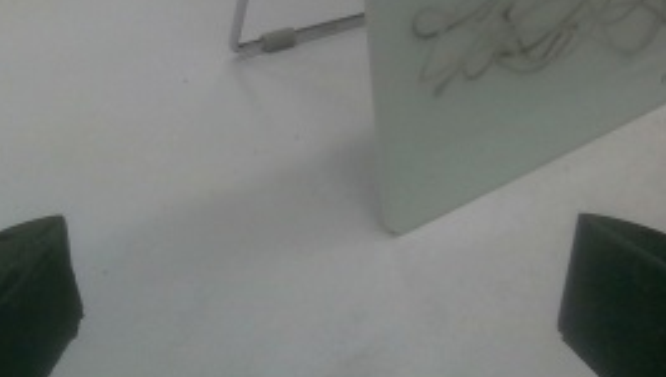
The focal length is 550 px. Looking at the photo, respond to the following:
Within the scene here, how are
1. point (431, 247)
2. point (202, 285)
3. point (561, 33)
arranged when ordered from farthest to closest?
point (561, 33) → point (431, 247) → point (202, 285)

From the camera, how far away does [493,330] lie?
0.593 ft

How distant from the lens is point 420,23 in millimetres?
184

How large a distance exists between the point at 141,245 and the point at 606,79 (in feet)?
0.701

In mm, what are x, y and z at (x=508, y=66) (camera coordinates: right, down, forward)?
(65, -46, 217)

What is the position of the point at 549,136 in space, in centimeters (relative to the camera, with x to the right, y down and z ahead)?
(9.1, -2.2, 24.6)

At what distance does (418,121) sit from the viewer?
0.641 ft

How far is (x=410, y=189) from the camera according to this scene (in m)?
0.202

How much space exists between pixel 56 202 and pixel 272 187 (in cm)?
8.4

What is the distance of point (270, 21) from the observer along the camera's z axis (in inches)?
12.89

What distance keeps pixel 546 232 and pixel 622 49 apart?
10.1 centimetres

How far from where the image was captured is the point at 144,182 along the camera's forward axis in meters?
0.212

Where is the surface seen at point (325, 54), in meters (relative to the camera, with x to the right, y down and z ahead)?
(-0.005, -0.074, 0.304)

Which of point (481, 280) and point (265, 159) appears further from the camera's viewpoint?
point (265, 159)

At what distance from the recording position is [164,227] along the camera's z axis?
0.639ft

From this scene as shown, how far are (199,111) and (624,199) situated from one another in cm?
18.6

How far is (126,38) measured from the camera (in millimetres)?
292

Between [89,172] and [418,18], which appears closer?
[418,18]

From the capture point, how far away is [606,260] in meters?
0.090

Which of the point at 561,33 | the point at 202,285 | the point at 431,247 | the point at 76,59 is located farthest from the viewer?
the point at 76,59

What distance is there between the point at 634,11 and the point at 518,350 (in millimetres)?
169

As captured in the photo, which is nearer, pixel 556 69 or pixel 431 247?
pixel 431 247

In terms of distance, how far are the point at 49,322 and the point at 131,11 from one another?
283mm
